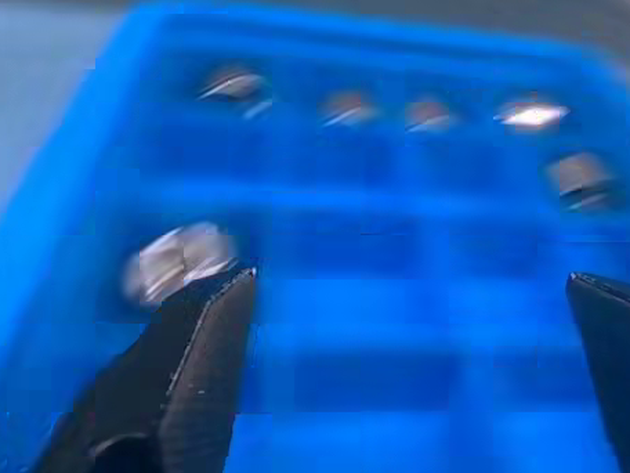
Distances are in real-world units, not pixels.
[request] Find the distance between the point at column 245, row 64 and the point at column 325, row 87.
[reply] Somewhere around 0.037 m.
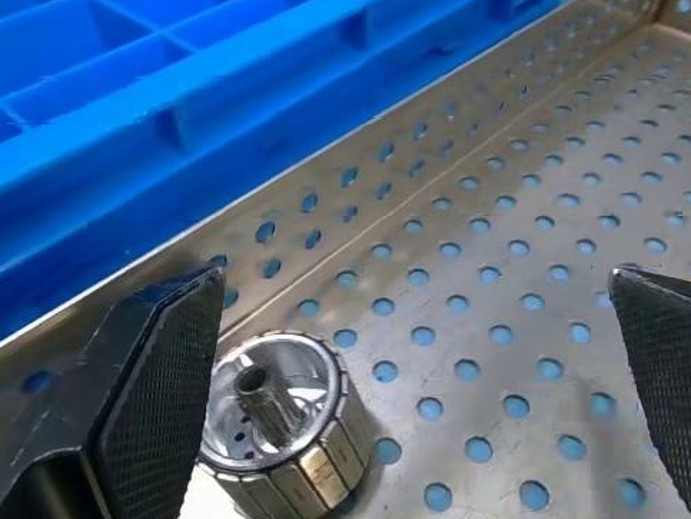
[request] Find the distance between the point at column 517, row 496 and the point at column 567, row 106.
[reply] Somewhere around 0.157 m.
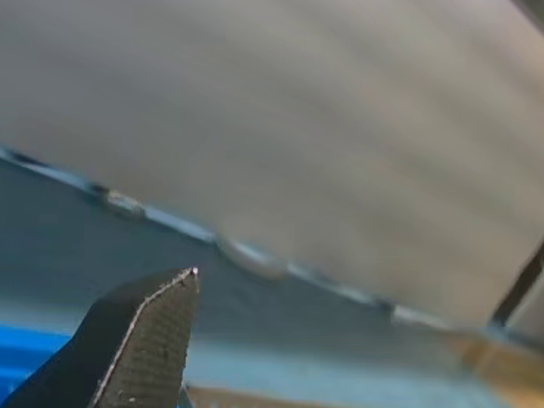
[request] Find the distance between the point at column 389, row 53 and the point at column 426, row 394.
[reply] Somewhere around 0.384 m.
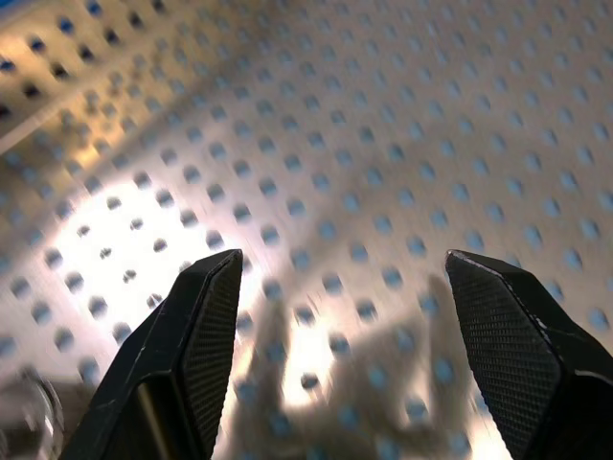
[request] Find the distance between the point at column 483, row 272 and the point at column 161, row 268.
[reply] Somewhere around 0.107 m.
